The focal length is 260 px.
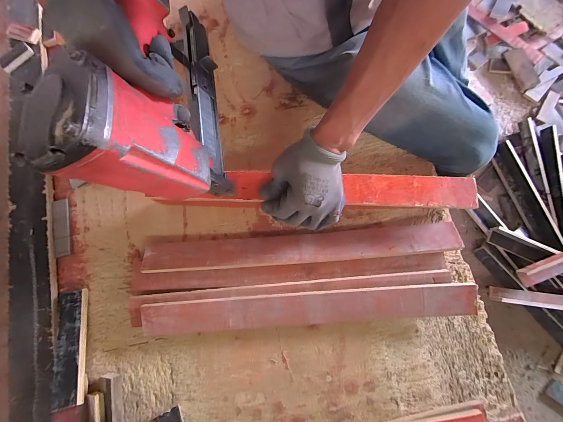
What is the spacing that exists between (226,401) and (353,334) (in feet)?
0.725

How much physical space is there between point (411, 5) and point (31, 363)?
2.331 ft

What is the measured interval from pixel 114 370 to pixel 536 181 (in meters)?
1.479

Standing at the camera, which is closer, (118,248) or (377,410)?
(377,410)

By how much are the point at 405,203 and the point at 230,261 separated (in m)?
0.287

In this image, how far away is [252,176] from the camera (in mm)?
407

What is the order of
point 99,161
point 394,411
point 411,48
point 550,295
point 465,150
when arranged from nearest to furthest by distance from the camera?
1. point 99,161
2. point 411,48
3. point 394,411
4. point 465,150
5. point 550,295

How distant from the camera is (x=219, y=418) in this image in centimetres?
39.4

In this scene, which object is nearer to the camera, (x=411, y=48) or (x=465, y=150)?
(x=411, y=48)

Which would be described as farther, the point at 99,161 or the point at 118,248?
the point at 118,248

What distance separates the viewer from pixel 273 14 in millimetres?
361

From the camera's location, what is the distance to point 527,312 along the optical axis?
100.8 centimetres

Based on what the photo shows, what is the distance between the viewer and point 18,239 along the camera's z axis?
1.491 ft

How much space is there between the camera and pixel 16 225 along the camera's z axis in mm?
460

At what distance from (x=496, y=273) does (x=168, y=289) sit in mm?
1204

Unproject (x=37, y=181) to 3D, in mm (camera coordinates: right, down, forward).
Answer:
(-457, -54, 484)

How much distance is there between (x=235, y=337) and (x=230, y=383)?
2.60 inches

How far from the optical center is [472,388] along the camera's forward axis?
0.402m

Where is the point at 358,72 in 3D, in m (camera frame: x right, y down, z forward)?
(0.087, -0.156, 0.292)

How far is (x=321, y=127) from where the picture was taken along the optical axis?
33.2cm

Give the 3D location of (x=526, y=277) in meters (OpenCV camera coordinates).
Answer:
(0.884, 0.241, 0.933)

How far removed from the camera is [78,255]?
456 millimetres

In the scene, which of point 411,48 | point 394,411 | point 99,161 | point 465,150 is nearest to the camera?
point 99,161
